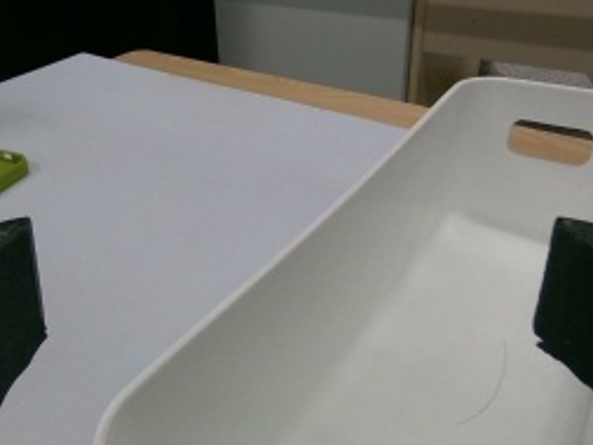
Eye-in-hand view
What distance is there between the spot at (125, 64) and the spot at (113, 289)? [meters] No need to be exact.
0.45 meters.

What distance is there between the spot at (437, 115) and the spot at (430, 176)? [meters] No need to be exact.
0.04 meters.

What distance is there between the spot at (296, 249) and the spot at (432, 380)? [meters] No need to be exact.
0.11 meters.

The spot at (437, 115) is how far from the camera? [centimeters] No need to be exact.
27 centimeters.

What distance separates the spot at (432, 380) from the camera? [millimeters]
243 millimeters.

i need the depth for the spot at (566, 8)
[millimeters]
1272 millimeters.

